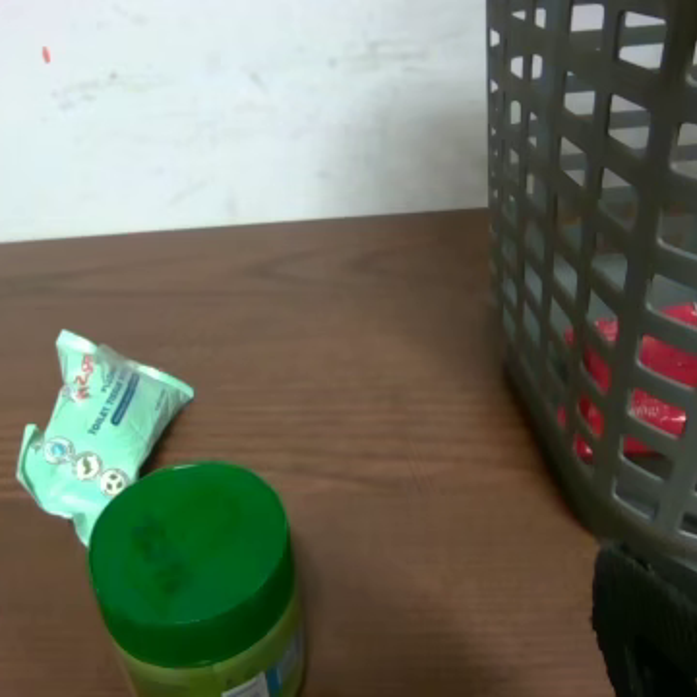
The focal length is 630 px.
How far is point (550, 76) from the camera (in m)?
0.233
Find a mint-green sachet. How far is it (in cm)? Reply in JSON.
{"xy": [121, 399], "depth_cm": 33.7}
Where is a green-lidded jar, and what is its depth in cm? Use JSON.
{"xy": [190, 543], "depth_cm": 20.4}
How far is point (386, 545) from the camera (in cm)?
29.6
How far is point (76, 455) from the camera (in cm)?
30.1
